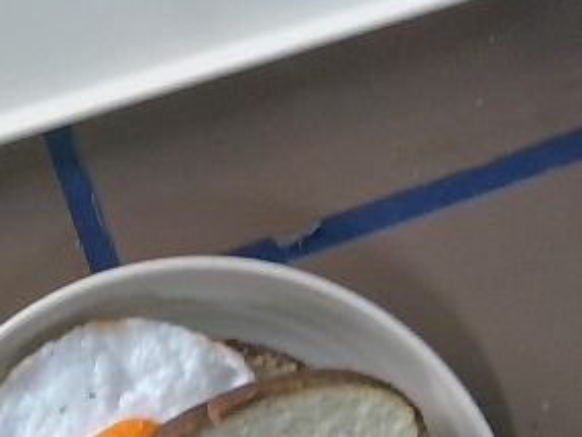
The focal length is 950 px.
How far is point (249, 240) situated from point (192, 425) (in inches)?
2.68

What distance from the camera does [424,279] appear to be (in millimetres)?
310

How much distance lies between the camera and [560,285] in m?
0.315

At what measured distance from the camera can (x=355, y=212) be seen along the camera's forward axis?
1.004 ft

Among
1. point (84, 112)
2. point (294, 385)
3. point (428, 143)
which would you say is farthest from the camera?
point (428, 143)

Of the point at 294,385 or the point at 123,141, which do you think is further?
the point at 123,141

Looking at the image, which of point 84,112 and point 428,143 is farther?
point 428,143

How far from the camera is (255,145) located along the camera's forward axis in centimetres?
30.1

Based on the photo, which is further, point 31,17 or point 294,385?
point 31,17

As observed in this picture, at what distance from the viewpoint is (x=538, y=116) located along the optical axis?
1.017ft

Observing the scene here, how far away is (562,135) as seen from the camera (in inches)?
12.26

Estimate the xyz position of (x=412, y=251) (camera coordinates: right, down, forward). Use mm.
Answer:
(39, 11, 309)

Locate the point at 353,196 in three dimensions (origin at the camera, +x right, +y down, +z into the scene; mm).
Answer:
(20, -7, 306)

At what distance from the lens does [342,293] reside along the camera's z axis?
279mm

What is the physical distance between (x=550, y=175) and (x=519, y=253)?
0.087ft

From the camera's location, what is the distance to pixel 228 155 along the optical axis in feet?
0.986

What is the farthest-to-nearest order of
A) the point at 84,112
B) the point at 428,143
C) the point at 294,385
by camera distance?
1. the point at 428,143
2. the point at 84,112
3. the point at 294,385

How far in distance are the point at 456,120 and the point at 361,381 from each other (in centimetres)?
9.1

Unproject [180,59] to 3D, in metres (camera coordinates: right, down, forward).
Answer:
(-0.035, -0.050, 0.295)

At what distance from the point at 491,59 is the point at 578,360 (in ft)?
0.334

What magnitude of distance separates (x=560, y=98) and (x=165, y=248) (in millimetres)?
134

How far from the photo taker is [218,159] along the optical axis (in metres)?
0.300
